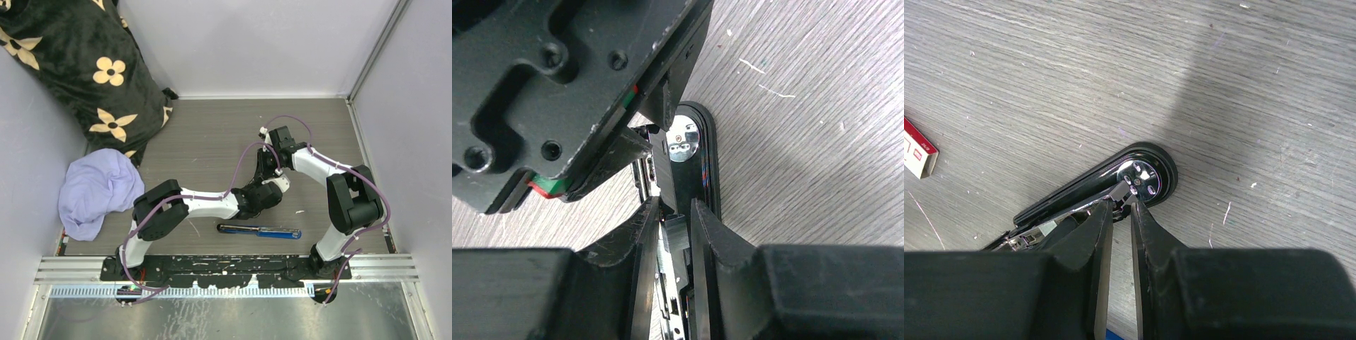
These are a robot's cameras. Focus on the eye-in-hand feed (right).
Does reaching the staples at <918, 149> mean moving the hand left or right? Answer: Easy: left.
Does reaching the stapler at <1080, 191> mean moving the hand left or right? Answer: Easy: left.
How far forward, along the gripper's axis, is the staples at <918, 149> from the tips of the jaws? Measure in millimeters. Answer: Something like 94 millimeters.
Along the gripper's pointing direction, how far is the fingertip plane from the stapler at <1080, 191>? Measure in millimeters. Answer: 34 millimeters along the approach axis.
